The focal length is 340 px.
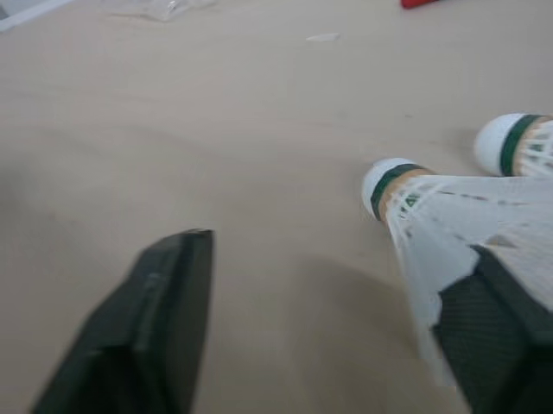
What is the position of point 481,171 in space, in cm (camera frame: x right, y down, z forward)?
(8.9, -1.6, 14.7)

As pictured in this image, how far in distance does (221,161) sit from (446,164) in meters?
0.112

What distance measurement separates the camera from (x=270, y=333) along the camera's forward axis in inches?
4.15

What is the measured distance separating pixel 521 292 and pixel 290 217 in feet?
0.300

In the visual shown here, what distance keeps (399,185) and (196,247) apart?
0.075m

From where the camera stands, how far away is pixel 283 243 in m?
0.134

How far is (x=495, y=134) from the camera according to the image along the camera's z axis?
135mm

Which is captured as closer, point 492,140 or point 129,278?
point 129,278

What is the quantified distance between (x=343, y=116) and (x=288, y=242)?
96 mm

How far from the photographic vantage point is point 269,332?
106 mm

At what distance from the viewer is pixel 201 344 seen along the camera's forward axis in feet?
0.256

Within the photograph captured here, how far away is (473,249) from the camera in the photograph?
7.6cm

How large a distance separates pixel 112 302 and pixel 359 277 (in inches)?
3.20

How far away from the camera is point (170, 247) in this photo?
77 mm

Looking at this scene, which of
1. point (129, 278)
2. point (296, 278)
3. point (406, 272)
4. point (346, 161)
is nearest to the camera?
point (129, 278)

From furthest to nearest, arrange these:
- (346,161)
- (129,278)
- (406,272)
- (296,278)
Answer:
(346,161)
(296,278)
(406,272)
(129,278)

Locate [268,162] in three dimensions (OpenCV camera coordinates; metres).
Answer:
(-0.005, -0.024, 0.176)

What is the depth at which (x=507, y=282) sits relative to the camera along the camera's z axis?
65 millimetres

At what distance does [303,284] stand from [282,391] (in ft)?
0.120

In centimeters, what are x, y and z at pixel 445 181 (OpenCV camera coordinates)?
(5.4, -0.9, 10.9)

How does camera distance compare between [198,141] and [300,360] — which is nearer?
[300,360]

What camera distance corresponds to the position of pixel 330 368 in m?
0.094

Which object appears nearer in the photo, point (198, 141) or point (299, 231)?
point (299, 231)
